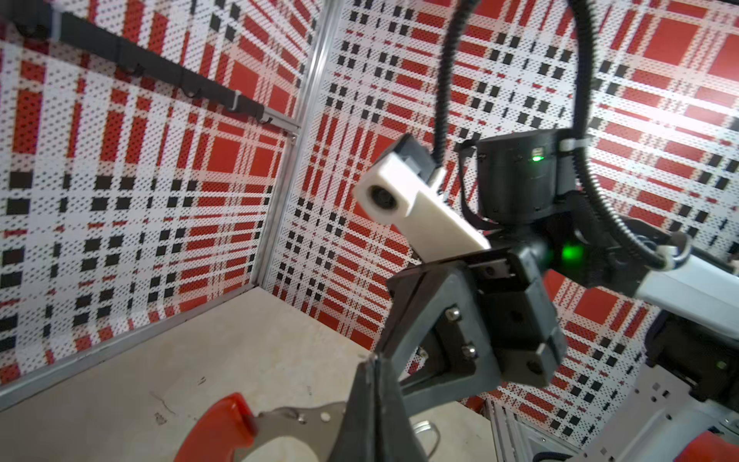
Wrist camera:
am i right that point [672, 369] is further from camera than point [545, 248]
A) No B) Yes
B
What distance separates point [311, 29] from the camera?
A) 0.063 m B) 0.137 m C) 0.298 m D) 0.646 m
D
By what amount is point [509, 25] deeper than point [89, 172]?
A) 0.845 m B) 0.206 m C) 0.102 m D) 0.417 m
B
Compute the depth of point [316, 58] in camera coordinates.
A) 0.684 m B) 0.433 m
A
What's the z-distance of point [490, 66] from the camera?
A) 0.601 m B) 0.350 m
A
